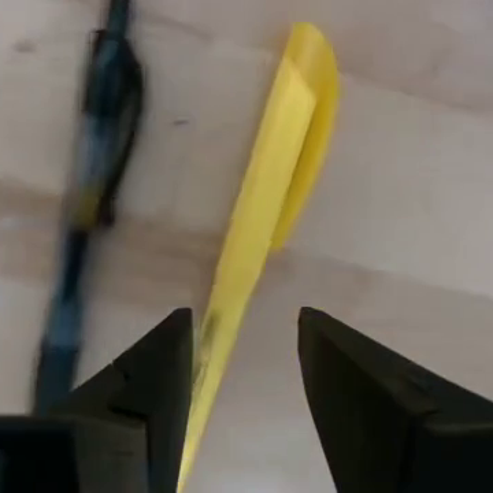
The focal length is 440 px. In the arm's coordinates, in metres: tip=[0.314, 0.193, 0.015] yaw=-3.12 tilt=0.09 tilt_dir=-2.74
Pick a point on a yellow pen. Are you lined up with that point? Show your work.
Yellow pen: at (262, 206)
Spot straight below the gripper: (238, 303)
Error right in the picture: about 0.005 m
Error up in the picture: about 0.027 m
Picture right, in the arm's axes = (cos(yaw), sin(yaw)) = (cos(-3.12), sin(-3.12)) = (-1.000, -0.022)
Picture up, in the arm's axes = (-sin(yaw), cos(yaw)) = (0.022, -1.000)
Move = error right * picture right + error up * picture up = 0.005 * (-1.000, -0.022) + 0.027 * (0.022, -1.000) = (-0.004, -0.027) m
Goal = tip + move = (0.314, 0.193) + (-0.004, -0.027) = (0.310, 0.166) m
Length of the move = sqrt((-0.004)^2 + (-0.027)^2) = 0.027 m
Lined up (within 0.02 m)? 0.027 >= 0.02, so no
